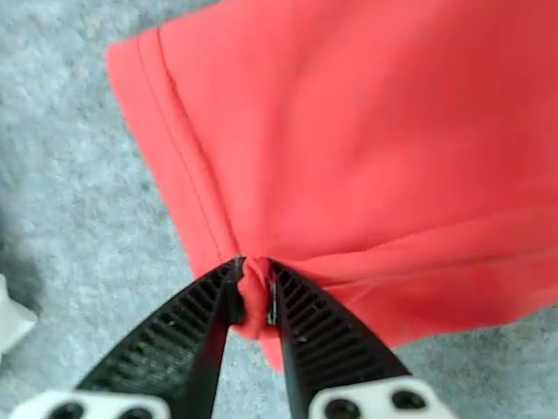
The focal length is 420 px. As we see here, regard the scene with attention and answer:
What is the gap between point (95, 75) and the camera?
0.148m

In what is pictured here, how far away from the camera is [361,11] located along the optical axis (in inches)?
5.04

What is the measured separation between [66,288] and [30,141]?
0.238ft

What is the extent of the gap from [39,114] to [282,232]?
0.101 meters

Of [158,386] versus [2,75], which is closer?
[158,386]

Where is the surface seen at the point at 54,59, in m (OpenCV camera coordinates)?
(-0.079, -0.053, 0.144)

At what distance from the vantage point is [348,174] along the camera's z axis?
0.488 feet

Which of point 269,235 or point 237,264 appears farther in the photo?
point 269,235

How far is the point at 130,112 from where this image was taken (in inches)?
5.81

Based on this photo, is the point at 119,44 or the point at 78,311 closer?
the point at 119,44

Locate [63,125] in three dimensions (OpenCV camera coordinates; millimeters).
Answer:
(-81, -32, 156)

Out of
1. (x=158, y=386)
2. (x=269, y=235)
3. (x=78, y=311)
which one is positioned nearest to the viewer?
(x=158, y=386)

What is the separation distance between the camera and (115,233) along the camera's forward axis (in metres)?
0.180

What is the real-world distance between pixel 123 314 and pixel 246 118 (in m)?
0.120

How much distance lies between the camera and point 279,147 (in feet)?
0.484

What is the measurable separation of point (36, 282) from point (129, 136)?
89 mm

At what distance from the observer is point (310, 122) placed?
144mm

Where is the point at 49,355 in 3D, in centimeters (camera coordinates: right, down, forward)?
(-11.9, 7.6, 21.6)

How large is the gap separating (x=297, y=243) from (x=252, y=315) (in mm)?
43

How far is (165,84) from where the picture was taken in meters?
0.141

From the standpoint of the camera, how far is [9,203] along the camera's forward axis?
6.73 inches

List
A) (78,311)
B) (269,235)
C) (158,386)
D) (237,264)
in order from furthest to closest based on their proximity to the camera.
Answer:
(78,311) > (269,235) > (237,264) > (158,386)

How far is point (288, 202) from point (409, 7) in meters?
0.074
